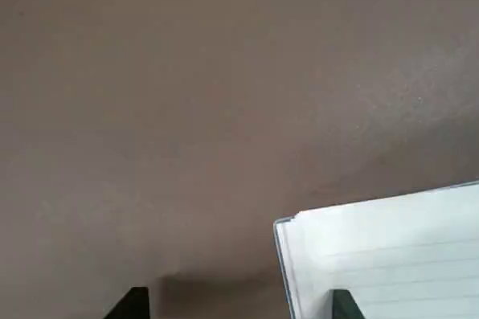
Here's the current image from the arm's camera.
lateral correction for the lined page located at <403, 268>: right
